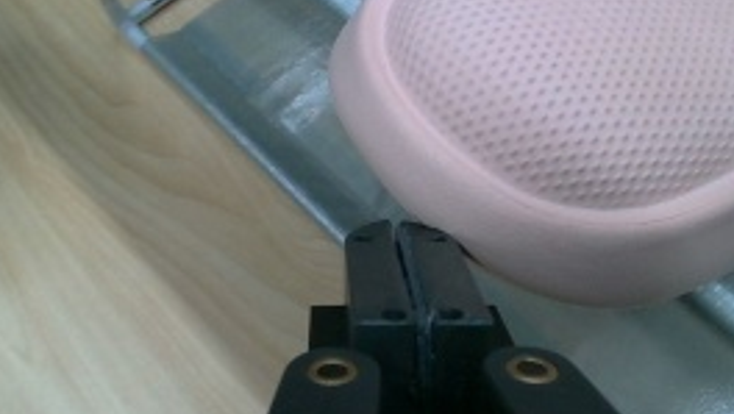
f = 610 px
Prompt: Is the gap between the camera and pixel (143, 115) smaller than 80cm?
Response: yes

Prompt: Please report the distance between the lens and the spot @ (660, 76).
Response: roughly 10.9cm

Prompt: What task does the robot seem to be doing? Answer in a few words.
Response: Reaching for a pink object

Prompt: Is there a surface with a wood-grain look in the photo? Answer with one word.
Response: Yes

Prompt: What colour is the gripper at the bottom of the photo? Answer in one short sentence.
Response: The gripper is black.

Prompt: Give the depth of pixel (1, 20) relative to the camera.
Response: roughly 41.2cm

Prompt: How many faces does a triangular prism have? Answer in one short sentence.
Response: A triangular prism has five faces.

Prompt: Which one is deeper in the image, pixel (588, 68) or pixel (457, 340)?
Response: pixel (588, 68)

